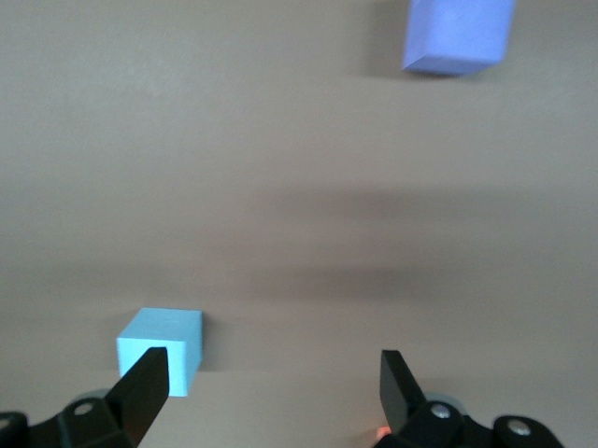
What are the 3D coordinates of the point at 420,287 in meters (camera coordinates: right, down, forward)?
(0.126, 0.066, 0.382)

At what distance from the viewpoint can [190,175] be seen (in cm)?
34.6

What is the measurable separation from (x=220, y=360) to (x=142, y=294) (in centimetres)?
11.0

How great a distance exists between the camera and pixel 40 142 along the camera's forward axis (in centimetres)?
33.3

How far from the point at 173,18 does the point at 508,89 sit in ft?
1.023

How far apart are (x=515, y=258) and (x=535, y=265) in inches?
1.00

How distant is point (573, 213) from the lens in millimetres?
368

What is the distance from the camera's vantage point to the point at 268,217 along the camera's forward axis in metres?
0.359

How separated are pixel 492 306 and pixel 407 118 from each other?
224mm

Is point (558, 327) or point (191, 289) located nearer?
point (191, 289)

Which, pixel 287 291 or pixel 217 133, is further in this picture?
pixel 287 291

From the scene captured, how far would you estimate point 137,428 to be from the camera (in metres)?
0.123

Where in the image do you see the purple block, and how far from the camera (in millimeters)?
(458,34), 268 millimeters

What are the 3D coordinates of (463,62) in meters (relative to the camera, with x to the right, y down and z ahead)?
(0.128, -0.128, 0.281)

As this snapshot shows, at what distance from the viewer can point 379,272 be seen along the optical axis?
376 millimetres

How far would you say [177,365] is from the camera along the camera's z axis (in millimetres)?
327

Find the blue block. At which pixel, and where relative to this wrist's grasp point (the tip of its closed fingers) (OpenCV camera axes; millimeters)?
(166, 326), offset (-119, 37, 183)

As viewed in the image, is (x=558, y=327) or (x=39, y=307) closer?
(x=39, y=307)

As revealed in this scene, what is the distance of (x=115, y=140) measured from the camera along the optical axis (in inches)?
13.23
